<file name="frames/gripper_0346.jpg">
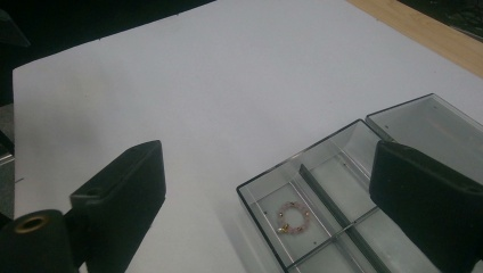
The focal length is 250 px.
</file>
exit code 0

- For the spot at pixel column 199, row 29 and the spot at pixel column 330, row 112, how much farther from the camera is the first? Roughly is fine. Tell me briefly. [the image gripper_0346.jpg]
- About 11cm.
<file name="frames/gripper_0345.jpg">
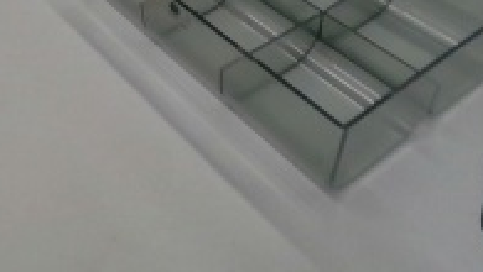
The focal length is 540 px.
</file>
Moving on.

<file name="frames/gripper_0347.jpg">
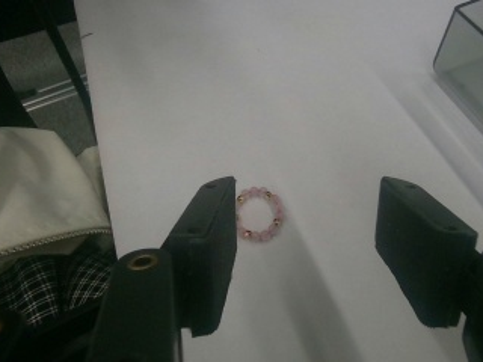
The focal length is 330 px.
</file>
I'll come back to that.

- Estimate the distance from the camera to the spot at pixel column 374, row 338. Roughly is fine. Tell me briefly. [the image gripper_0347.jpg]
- Estimated at 13cm.
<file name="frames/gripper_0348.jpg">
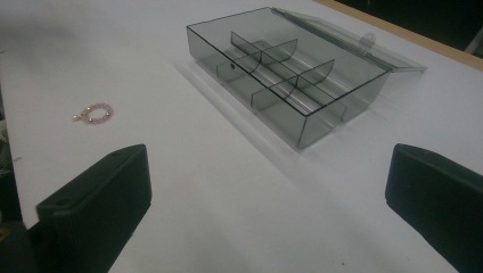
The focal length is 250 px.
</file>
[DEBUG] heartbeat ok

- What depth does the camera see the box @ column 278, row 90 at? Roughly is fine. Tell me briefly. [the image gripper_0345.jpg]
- About 20cm from the camera.
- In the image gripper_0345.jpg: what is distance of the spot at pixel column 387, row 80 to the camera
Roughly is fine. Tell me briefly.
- Maybe 25cm.
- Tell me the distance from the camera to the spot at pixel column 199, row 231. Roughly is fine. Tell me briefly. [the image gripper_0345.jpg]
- Looks like 20cm.
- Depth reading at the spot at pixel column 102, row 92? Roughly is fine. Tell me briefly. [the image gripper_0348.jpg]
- Close to 26cm.
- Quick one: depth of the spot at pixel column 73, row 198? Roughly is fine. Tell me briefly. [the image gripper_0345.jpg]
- Approximately 21cm.
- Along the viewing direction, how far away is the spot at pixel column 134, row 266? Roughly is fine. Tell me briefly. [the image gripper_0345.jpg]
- Roughly 19cm.
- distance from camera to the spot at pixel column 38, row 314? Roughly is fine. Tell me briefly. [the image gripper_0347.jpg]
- The spot at pixel column 38, row 314 sits about 16cm away.
